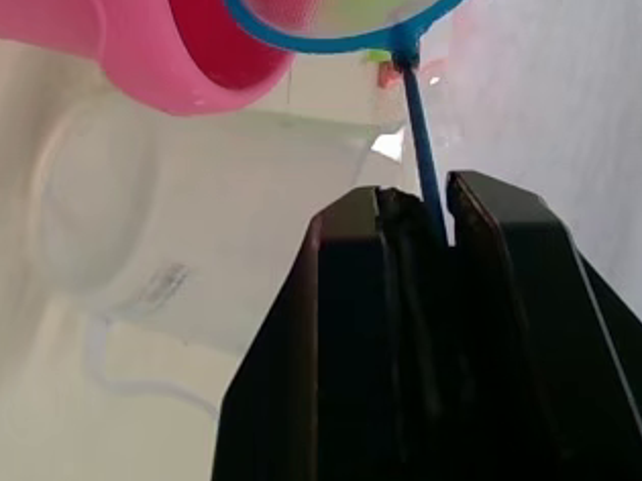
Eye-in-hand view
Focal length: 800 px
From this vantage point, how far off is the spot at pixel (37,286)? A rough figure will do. 30 cm
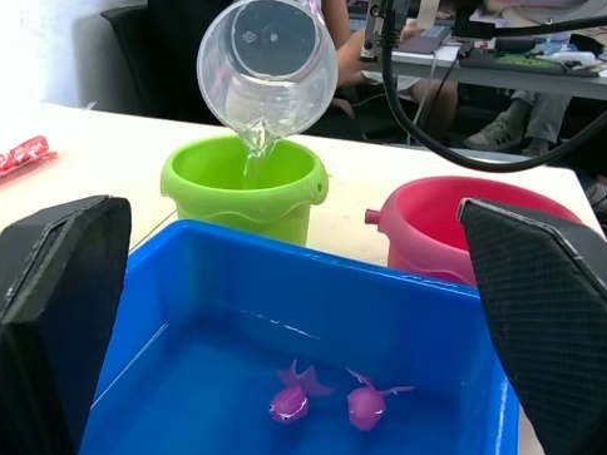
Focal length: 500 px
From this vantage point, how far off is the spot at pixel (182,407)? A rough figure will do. 25 cm
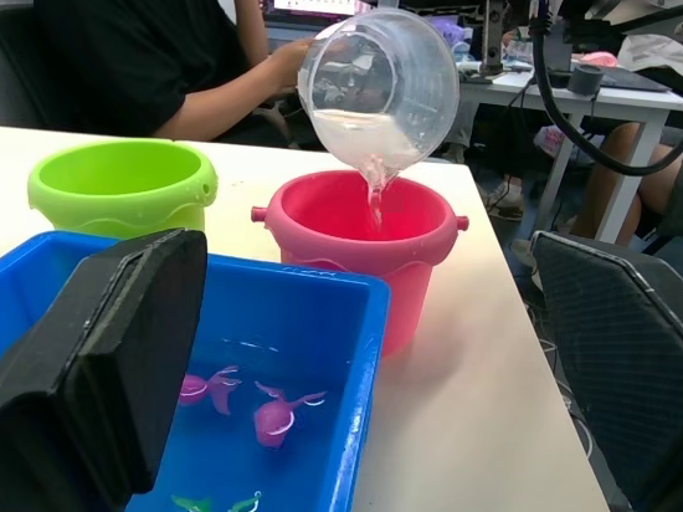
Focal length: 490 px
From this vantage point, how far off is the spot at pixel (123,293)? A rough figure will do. 6 cm
